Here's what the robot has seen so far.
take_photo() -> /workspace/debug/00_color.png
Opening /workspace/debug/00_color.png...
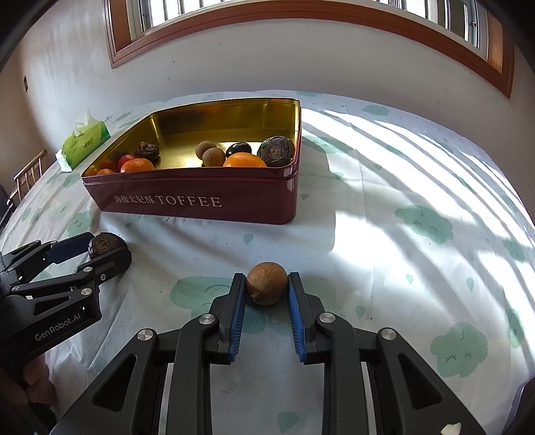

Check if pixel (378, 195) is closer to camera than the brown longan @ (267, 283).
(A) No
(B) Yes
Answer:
(A)
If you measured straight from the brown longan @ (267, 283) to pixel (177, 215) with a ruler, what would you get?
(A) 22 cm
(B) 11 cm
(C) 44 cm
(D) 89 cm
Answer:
(B)
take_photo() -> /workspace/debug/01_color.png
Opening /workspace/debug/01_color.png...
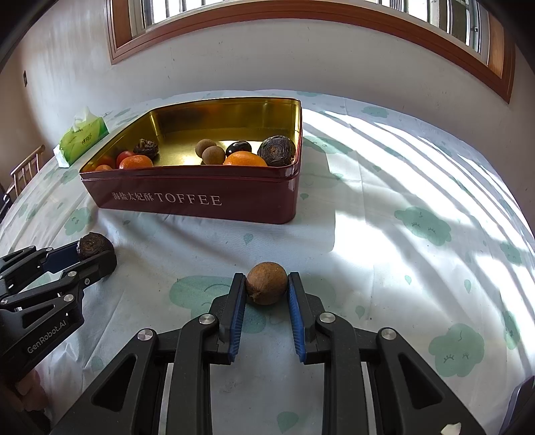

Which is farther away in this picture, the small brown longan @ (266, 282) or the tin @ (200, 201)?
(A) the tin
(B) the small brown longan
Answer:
(A)
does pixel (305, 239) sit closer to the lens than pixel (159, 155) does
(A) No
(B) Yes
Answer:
(B)
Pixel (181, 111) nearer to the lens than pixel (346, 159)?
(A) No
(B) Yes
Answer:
(A)
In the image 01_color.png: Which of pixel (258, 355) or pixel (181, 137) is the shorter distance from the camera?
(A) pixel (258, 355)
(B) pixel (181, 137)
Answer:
(A)
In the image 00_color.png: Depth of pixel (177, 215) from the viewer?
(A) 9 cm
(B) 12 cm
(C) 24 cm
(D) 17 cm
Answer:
(D)
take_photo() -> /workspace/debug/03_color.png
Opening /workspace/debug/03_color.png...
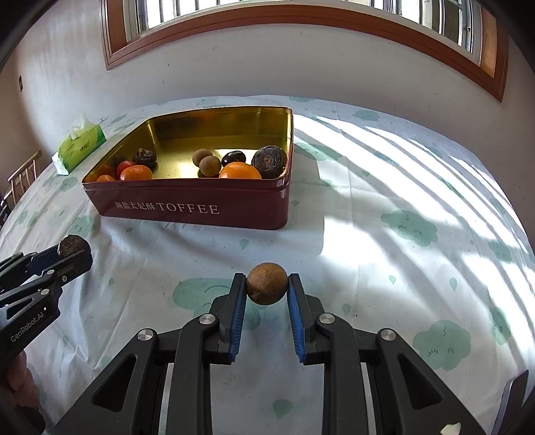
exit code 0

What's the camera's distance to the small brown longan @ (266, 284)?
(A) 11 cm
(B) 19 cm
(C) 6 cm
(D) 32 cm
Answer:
(A)
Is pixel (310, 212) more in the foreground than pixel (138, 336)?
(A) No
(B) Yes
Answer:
(A)
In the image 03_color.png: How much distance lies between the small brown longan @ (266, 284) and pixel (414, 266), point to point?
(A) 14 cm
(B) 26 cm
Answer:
(A)
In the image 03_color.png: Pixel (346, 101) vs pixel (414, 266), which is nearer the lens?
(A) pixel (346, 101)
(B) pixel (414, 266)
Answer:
(B)
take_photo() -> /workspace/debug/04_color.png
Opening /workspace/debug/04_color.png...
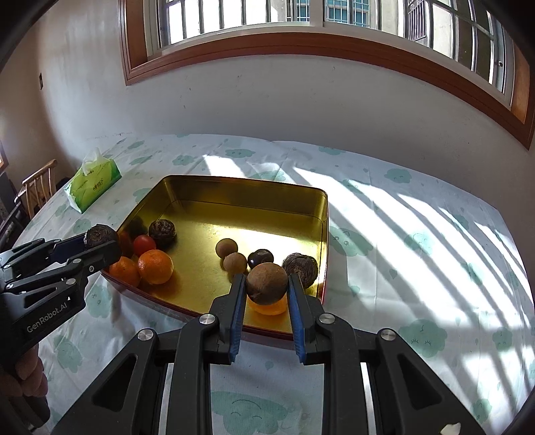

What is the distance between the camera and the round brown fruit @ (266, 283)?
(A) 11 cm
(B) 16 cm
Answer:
(A)
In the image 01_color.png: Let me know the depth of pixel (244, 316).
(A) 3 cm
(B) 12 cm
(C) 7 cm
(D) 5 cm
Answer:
(B)
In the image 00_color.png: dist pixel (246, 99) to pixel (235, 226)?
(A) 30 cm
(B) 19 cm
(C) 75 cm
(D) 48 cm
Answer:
(B)
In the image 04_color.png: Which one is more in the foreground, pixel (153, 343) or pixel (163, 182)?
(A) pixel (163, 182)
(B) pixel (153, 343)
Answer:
(B)
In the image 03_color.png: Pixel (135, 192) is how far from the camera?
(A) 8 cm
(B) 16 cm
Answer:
(B)
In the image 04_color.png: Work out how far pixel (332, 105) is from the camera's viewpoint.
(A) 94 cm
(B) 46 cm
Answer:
(B)
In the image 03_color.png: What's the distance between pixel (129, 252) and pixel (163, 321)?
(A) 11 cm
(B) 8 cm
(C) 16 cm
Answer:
(B)
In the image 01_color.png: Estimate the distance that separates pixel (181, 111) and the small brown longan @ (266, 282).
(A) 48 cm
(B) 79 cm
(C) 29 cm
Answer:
(C)
